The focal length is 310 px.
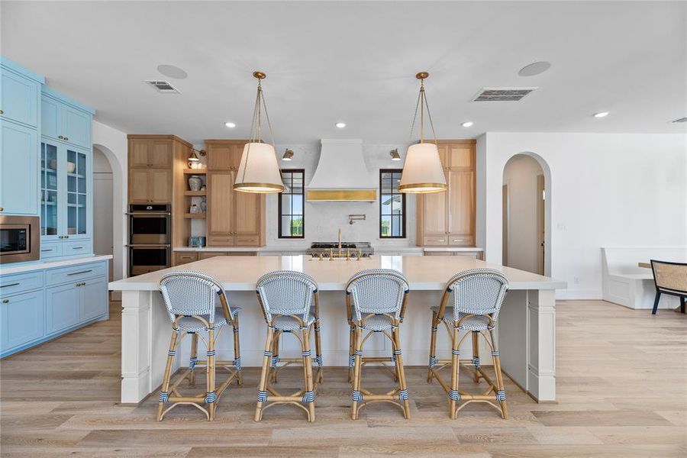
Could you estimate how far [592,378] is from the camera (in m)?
2.54

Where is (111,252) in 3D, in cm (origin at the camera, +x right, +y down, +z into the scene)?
(-430, 43, 578)

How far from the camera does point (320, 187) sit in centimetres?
507

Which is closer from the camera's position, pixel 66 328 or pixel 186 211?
pixel 66 328

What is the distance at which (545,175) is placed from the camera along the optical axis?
5.21 m

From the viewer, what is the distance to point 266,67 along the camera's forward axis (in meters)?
2.88

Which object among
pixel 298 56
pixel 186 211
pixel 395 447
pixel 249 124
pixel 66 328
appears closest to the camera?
pixel 395 447

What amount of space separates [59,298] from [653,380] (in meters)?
5.68

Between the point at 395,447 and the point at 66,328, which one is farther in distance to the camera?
the point at 66,328

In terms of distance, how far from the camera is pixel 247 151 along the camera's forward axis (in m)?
2.67

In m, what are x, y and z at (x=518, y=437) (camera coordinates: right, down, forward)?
(1.04, 1.23, 1.85)

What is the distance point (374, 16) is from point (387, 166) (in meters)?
3.56

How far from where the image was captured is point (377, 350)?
8.89 ft

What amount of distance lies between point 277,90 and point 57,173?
2680 millimetres

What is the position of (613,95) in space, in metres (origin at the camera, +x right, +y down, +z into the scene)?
(3.08, -1.53, 3.56)

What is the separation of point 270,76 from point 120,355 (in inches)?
120

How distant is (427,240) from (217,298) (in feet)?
12.8

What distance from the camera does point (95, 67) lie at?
9.64 ft

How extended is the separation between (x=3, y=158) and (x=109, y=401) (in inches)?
96.6

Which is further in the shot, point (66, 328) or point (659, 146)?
point (659, 146)

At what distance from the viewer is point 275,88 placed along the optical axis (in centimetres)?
332

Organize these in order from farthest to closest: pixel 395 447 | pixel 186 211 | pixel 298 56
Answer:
pixel 186 211 → pixel 298 56 → pixel 395 447

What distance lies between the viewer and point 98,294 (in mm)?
3965
